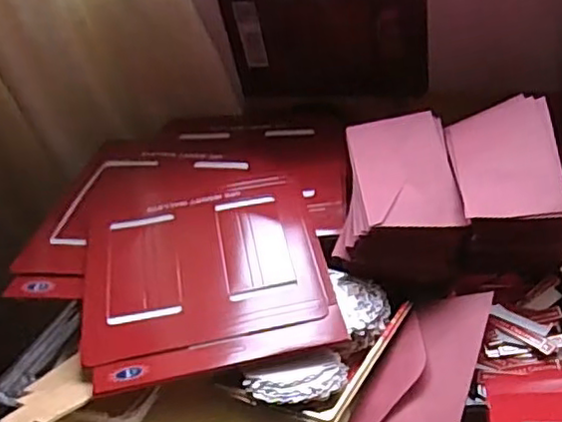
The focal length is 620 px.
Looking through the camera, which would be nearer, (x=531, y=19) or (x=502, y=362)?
(x=502, y=362)

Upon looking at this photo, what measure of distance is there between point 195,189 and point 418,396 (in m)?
0.34

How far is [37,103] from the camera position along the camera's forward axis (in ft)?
2.66

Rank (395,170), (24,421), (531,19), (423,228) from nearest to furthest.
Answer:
(24,421), (423,228), (395,170), (531,19)

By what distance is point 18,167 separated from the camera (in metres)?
0.86

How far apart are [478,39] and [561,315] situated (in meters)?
0.37

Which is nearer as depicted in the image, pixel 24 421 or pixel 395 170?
pixel 24 421

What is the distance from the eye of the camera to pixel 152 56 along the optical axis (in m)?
0.83

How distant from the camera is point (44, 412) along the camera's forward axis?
478mm

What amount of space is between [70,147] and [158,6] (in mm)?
195

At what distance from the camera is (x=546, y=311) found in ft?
1.68

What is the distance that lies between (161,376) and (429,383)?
208 millimetres

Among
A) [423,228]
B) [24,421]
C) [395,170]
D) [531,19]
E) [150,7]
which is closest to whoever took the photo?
[24,421]

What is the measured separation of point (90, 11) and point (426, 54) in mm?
375

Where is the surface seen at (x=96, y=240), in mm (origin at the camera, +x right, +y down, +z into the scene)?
(-164, 34, 650)

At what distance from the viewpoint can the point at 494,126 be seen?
0.63 m

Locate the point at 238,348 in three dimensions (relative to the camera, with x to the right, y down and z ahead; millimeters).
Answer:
(-31, 113, 515)

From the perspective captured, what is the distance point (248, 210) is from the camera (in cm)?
65.9

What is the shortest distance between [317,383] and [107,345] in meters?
0.17

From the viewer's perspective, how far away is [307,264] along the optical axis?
0.58 meters

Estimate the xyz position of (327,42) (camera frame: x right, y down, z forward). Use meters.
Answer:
(0.066, -0.197, 0.810)

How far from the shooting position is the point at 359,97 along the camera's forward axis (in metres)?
0.83

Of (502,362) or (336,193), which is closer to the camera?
(502,362)
